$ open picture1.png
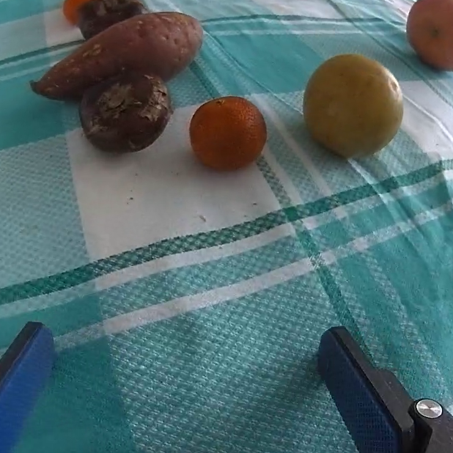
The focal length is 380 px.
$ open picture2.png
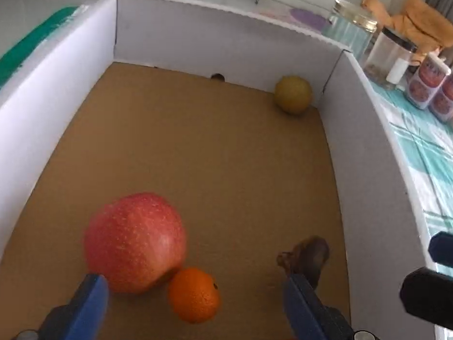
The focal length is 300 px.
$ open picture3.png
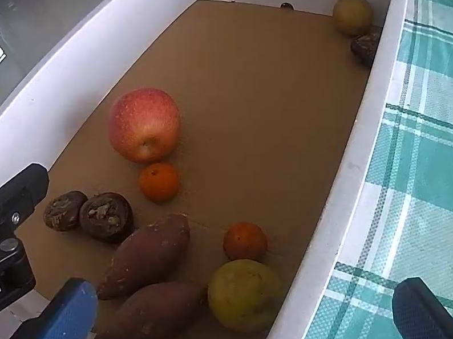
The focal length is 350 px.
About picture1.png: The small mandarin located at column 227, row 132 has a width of 3.2 centimeters.
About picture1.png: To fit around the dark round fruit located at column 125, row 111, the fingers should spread 4.0 centimeters.
